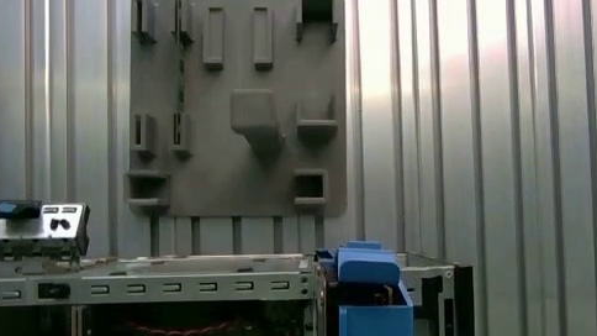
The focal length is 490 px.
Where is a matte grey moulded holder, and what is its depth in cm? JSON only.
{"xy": [238, 105], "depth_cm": 33.0}
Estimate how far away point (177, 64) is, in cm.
46.1
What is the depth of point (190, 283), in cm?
29.8
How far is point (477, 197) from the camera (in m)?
0.481
